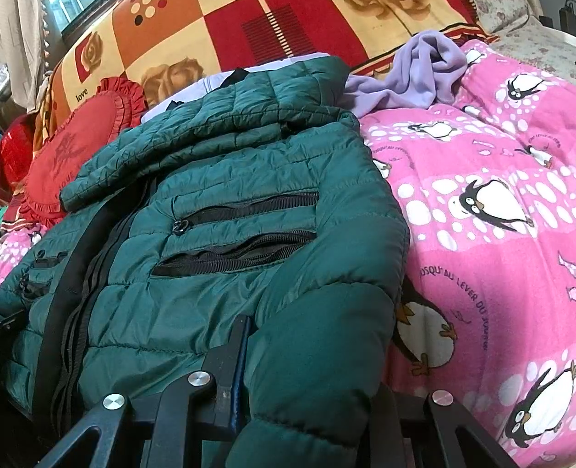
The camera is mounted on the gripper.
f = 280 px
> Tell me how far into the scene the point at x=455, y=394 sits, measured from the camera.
100 millimeters.
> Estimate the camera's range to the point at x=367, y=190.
152 millimeters.
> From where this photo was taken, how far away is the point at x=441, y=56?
308 millimeters.
